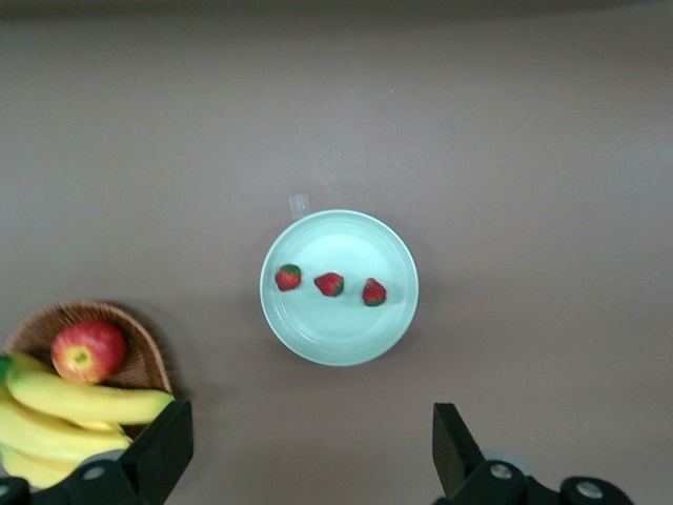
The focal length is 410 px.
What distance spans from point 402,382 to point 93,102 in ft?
1.76

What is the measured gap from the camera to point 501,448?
0.55 m

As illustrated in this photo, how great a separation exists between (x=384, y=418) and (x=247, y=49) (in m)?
0.51

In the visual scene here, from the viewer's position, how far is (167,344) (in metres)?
0.54

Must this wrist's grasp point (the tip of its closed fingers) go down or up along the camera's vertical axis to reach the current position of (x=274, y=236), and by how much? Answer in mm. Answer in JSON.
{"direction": "up", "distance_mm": 89}

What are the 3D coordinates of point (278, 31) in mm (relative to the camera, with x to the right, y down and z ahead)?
(-77, -283, 508)

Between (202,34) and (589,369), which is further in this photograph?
(589,369)

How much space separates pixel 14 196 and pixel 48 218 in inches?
2.01

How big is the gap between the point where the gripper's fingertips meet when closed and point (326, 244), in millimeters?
368

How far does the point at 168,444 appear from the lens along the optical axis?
128mm

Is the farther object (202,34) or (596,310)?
(596,310)

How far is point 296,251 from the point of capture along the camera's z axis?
52.0 centimetres

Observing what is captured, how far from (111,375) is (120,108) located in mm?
341

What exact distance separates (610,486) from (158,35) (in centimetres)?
60.3

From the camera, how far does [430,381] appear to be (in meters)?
0.54

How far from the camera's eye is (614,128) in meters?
0.52

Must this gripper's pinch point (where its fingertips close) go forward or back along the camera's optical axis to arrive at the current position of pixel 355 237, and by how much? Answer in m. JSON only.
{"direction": "forward", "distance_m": 0.359}

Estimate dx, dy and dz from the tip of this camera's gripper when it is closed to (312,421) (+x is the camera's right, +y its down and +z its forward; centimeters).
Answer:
(-2.6, 15.8, 38.0)

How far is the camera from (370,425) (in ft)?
1.79

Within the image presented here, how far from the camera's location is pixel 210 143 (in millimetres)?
516

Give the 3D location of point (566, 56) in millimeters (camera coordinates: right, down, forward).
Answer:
(288, -255, 513)

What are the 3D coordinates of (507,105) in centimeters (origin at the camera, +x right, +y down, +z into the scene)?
(21.4, -19.3, 51.7)

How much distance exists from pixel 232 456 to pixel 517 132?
569 mm

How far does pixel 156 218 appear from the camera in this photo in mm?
523

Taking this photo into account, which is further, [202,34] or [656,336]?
[656,336]
